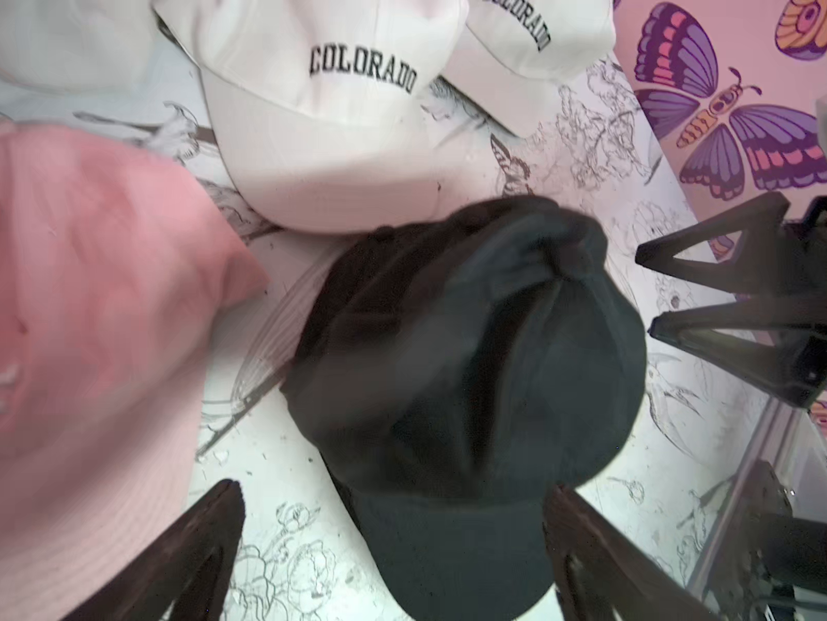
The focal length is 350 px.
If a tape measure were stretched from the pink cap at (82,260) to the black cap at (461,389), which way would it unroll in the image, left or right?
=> right
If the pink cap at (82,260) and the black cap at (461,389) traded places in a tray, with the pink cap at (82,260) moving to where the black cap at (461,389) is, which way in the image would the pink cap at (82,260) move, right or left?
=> right
